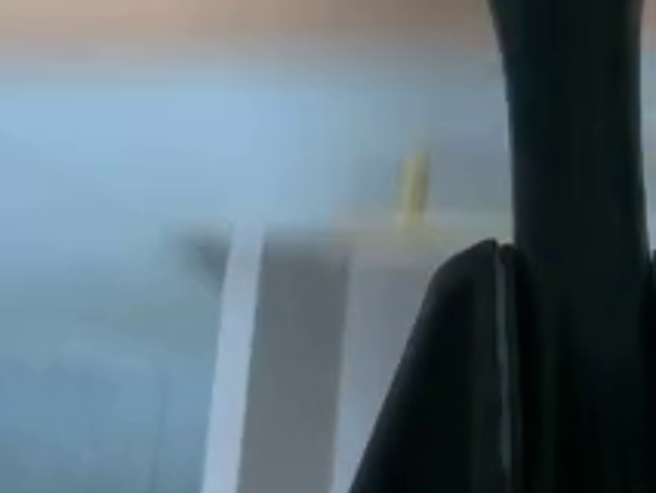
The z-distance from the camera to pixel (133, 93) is 0.27 m.
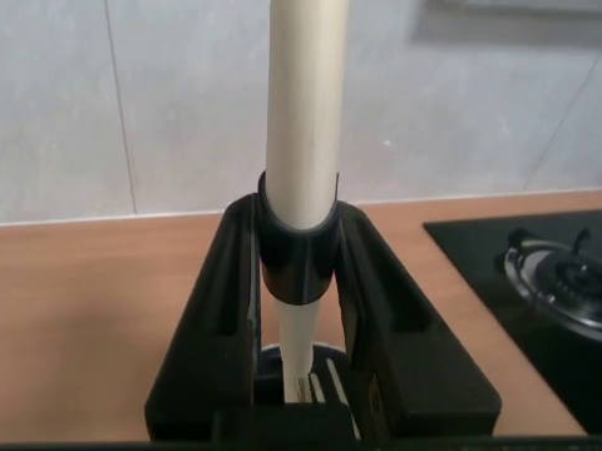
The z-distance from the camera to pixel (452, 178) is 0.81 m.
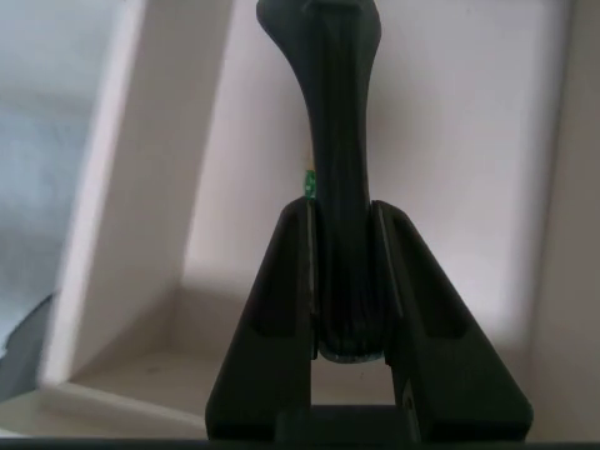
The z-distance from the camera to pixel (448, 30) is 0.39 m.
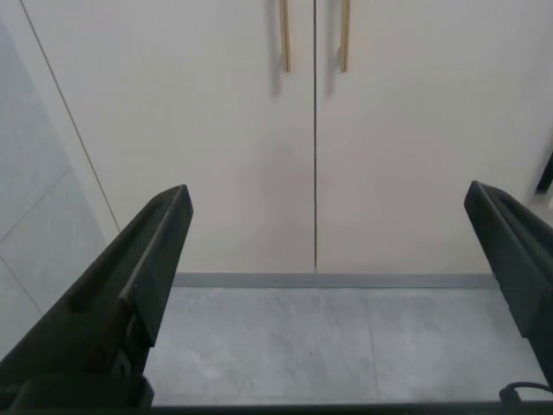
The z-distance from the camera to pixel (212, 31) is 0.53 m.
